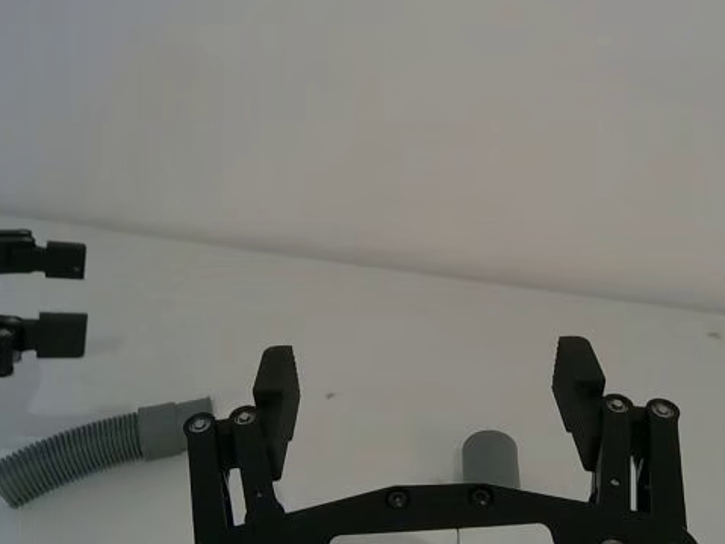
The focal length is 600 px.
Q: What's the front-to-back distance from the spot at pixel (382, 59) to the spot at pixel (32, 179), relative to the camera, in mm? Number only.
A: 135
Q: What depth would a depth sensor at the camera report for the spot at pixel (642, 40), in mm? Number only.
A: 334
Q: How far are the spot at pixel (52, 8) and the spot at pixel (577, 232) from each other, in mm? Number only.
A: 398
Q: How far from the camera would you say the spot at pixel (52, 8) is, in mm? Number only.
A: 430
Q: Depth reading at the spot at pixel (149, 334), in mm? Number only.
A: 384
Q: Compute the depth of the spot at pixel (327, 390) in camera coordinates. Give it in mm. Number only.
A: 339
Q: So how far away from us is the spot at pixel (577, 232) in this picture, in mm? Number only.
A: 411
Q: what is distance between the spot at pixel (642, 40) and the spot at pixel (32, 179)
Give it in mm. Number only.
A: 478
